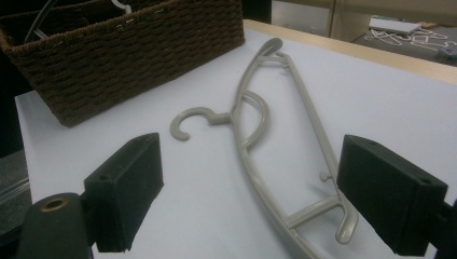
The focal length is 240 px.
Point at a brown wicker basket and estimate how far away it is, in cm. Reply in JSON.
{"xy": [111, 53], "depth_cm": 34.4}
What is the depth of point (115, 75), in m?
0.361
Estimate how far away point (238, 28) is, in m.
0.472
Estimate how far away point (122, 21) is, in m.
0.334
